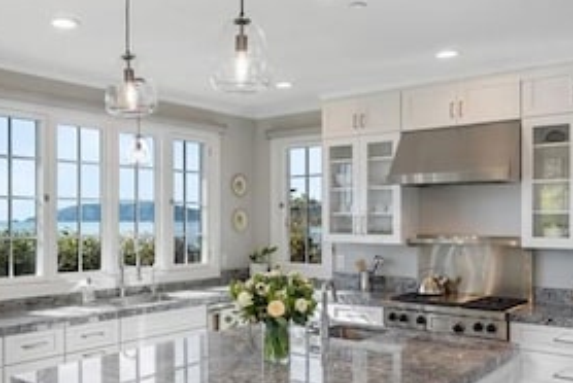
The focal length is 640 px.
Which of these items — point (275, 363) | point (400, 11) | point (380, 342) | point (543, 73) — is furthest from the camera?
point (543, 73)

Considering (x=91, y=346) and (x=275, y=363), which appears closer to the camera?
(x=275, y=363)

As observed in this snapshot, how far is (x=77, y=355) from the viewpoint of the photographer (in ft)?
12.6

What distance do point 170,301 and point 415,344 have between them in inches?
87.0

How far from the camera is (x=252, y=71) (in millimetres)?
2268

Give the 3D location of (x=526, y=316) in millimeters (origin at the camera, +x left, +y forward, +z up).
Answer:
(-1482, 4251, -803)

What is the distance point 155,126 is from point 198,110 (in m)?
0.60

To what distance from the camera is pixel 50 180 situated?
440 centimetres

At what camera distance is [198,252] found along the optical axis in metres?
5.74

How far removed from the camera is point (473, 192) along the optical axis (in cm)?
512

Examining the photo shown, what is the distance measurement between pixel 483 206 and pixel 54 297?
10.6ft

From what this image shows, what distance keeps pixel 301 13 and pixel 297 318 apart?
1.75 meters

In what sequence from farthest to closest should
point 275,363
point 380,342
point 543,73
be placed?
point 543,73 > point 380,342 > point 275,363

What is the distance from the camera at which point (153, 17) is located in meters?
3.44

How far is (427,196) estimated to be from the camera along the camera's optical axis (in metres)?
5.28

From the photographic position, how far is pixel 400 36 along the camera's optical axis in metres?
4.04

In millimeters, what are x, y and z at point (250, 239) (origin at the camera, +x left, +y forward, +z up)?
(370, 6253, -486)

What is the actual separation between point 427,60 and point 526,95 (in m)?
0.69

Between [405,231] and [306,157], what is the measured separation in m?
1.37

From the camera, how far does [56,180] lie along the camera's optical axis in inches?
175

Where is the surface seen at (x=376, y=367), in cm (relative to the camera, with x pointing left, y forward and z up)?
(-34, 249, -68)

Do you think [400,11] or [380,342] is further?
[400,11]

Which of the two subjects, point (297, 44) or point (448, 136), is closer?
point (297, 44)
